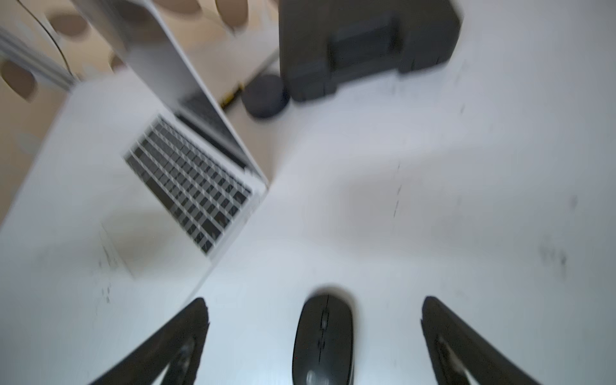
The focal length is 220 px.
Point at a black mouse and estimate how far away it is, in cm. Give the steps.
Location: (323, 336)
Edges: (295, 339), (353, 340)
Apparent size = √((353 − 295)² + (340 − 339)²) = 58 px
True size ≈ 5.5 cm
Depth = focal length × true size ÷ apparent size = 220 × 5.5 ÷ 58 = 20.9 cm
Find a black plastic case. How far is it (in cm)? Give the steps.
Location: (345, 40)
Edges: (280, 50), (452, 50)
Apparent size = 452 − 280 = 172 px
True size ≈ 23.4 cm
Depth = focal length × true size ÷ apparent size = 220 × 23.4 ÷ 172 = 29.9 cm
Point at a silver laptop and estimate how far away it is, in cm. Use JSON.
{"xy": [189, 158], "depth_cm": 35.8}
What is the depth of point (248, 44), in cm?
44.3
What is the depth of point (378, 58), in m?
0.301
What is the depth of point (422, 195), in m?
0.253
